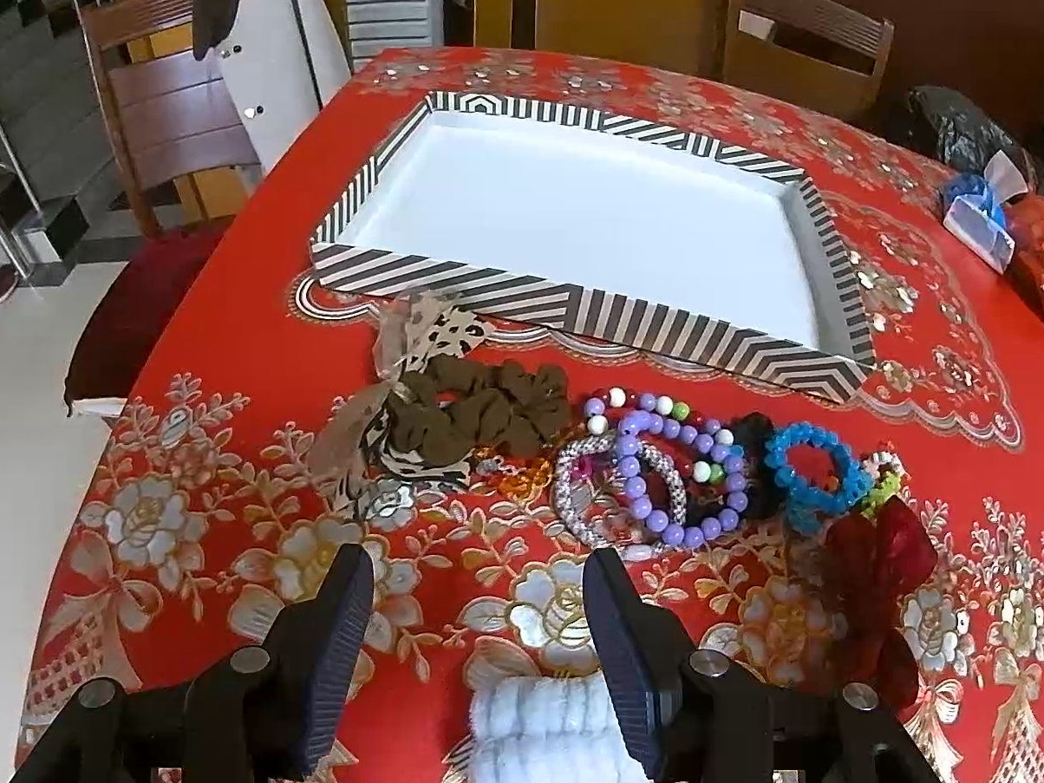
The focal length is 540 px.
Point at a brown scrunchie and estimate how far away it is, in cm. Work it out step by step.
Position in the image: (508, 409)
Edges: (390, 415), (567, 398)
Apparent span = sqrt((567 - 390)**2 + (415 - 398)**2) = 178 px
Actual span ~ 7.6 cm
Distance = focal length * actual span / apparent span = 540 * 7.6 / 178 = 23.1 cm
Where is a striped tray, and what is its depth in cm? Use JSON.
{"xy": [542, 213], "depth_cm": 34.1}
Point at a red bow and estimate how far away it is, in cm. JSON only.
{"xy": [884, 557], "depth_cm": 19.5}
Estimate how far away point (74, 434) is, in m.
1.12
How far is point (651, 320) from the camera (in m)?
0.26
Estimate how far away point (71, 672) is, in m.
0.18
